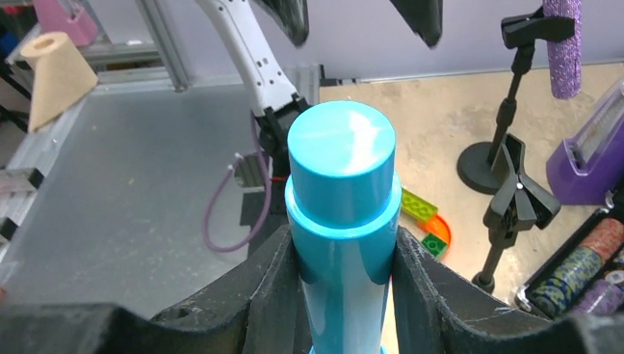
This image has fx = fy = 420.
In three-dimensional space, how far apart are the point at [69, 237] and the point at [489, 328]? Give it in centimeters. Tell me briefly.

Looks like 77.4 centimetres.

I need to know if the point at [370, 10] is closer than 40 centimetres to the camera. True or false?

false

Which is the more faraway one, the point at [489, 328] or the point at [69, 237]? Tell me briefly.

The point at [69, 237] is the farther one.

Looking at this photo, is the point at [194, 143] or the point at [122, 31] farther from where the picture was taken? Tell me briefly.

The more distant is the point at [122, 31].

